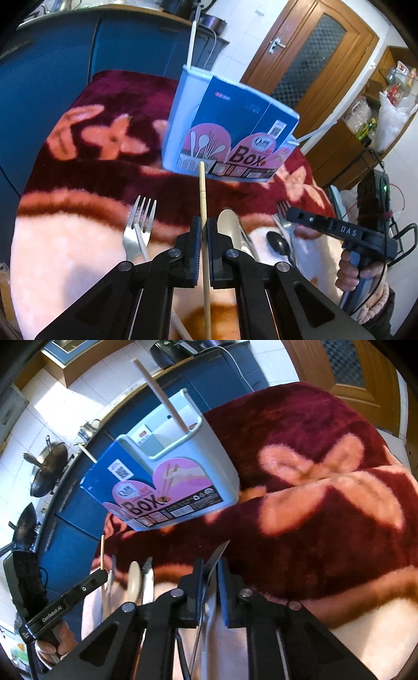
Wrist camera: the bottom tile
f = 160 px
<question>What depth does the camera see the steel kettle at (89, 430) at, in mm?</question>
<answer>The depth is 640 mm.</answer>
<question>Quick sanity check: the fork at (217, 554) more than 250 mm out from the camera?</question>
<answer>no</answer>
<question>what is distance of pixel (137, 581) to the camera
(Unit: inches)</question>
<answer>Approximately 6.6 in.</answer>
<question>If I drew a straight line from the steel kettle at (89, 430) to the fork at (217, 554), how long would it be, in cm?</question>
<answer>roughly 105.8 cm</answer>
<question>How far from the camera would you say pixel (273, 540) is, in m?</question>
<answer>0.119 m or so.</answer>
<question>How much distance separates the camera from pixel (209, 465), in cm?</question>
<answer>It's roughly 13.4 cm from the lens.</answer>
